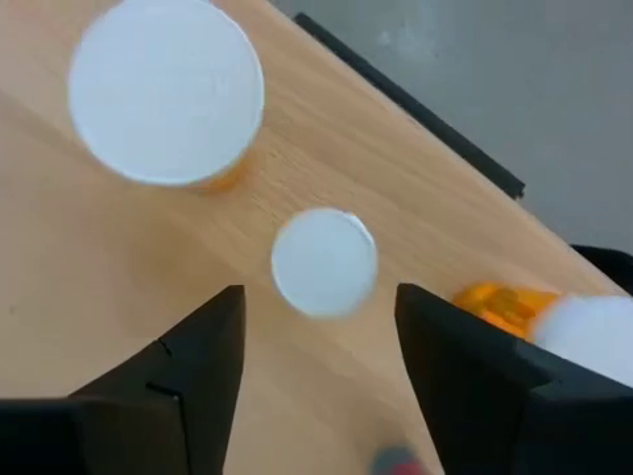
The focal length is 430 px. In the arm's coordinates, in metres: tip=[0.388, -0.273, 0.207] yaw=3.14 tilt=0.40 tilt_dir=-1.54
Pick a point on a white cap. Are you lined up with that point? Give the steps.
White cap: at (323, 250)
Where the gripper would land: (330, 309)
Error right in the picture ≈ -0.002 m
Error up in the picture ≈ 0.015 m
Picture right, in the arm's axes = (cos(yaw), sin(yaw)) = (cos(3.14), sin(3.14)) = (-1.000, 0.002)
Picture up, in the arm's axes = (-sin(yaw), cos(yaw)) = (-0.002, -1.000)
Move = error right · picture right + error up · picture up = -0.002 · (-1.000, 0.002) + 0.015 · (-0.002, -1.000) = (0.002, -0.015) m
Goal = tip + move = (0.388, -0.273) + (0.002, -0.015) = (0.390, -0.288) m
Distance to move = √(0.002² + (-0.015)²) = 0.015 m
Lined up (within 0.02 m)? 0.015 < 0.02, so yes
